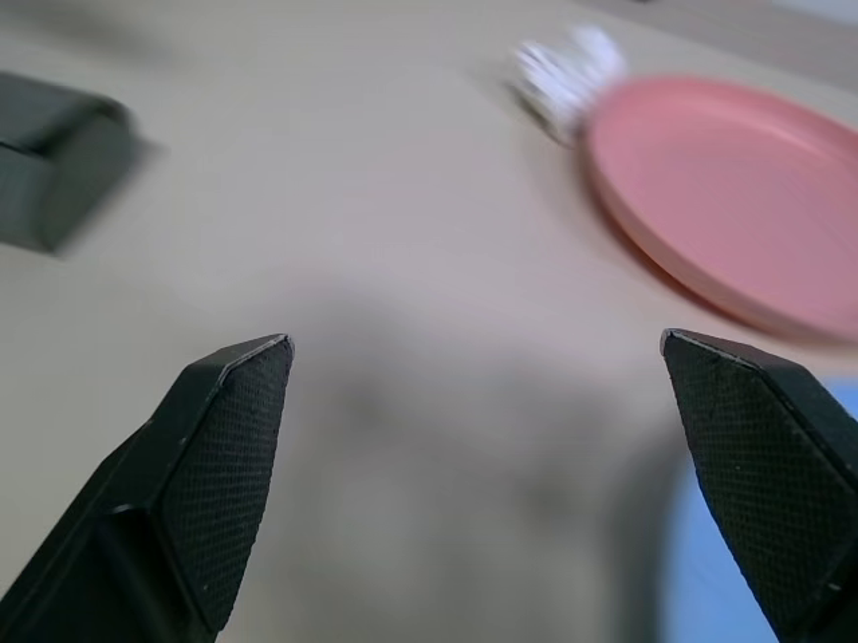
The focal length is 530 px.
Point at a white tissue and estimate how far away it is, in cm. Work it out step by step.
Location: (561, 81)
Edges: (532, 108), (605, 34)
Span in pixels = √((605 - 532)² + (108 - 34)²) = 104 px
True span ≈ 5.2 cm
Depth = focal length × true span / span in pixels = 530 × 5.2 / 104 = 26.5 cm
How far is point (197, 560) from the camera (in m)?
0.064
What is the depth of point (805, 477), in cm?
6.4
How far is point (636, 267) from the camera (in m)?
0.234
